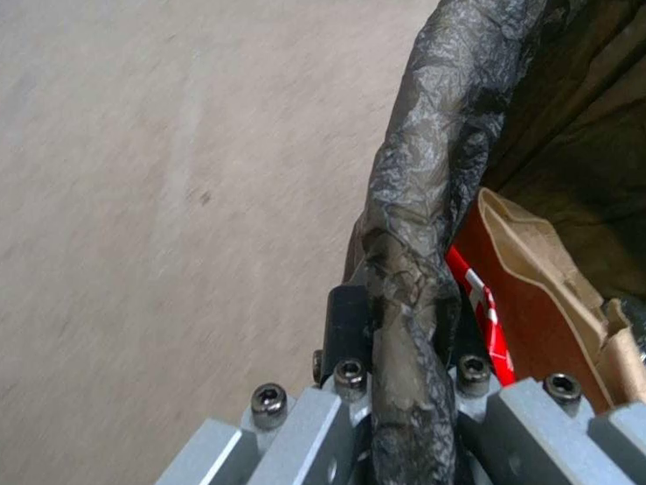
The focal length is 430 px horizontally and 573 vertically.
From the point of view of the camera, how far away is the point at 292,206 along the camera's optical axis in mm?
767

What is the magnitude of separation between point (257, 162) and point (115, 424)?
0.411 m

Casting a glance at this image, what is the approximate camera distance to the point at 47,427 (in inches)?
23.49

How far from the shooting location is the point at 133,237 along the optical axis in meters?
0.759

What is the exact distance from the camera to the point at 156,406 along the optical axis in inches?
23.71

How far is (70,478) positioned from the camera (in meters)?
0.562

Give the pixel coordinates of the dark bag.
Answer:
(437, 185)

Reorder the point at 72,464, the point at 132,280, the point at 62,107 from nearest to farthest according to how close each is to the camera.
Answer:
the point at 72,464 → the point at 132,280 → the point at 62,107

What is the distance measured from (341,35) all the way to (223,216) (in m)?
0.492

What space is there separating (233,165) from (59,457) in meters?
0.444

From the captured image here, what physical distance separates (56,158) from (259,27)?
504 millimetres

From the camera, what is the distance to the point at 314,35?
104.7 cm

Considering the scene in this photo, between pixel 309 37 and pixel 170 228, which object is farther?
pixel 309 37

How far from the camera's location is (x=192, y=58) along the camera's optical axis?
1.030 m

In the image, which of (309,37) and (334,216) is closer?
(334,216)

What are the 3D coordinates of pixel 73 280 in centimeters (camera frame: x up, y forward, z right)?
(-4.6, 72.3, -40.3)

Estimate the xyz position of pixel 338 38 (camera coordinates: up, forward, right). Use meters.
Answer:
(0.373, 1.036, 0.041)

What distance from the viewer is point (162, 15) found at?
1.143 metres
